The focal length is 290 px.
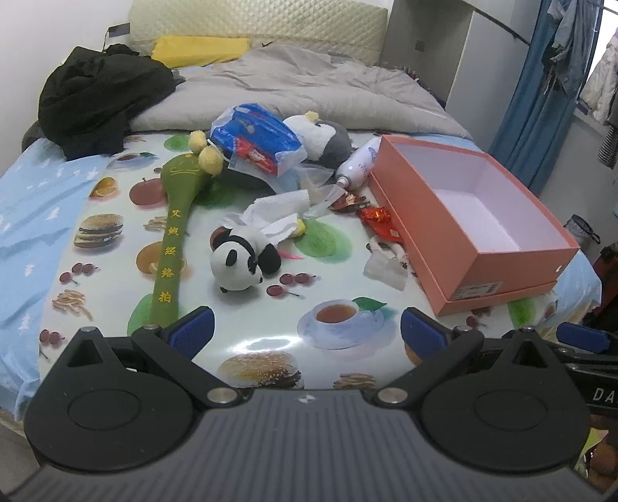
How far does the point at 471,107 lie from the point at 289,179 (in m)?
2.159

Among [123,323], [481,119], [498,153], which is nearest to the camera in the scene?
[123,323]

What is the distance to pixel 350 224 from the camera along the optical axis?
1.653 ft

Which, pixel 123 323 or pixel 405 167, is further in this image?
pixel 405 167

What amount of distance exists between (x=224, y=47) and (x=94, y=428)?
196.1 cm

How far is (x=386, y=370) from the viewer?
0.323m

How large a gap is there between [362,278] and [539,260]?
0.930 feet

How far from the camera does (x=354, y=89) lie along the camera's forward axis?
887 mm

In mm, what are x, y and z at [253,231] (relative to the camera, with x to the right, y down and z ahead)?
(-73, -15, 384)

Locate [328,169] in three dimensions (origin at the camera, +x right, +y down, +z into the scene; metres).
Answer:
(0.036, -0.134, 0.515)

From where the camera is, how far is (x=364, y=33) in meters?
1.685

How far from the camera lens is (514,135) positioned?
6.430 feet

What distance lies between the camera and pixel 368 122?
819mm

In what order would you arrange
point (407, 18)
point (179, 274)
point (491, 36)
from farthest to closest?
point (407, 18), point (491, 36), point (179, 274)

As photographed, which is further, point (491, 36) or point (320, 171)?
point (491, 36)

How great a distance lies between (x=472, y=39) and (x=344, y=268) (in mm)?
2105

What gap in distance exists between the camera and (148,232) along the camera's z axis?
41.4cm

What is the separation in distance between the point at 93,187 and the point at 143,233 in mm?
221

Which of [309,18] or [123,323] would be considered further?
[309,18]

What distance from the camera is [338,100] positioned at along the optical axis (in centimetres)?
77.6

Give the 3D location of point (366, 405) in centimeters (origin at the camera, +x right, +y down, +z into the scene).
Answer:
(1.3, 3.6, 5.6)

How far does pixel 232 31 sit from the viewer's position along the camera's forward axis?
151.2 cm

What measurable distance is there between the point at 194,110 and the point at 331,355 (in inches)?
26.77
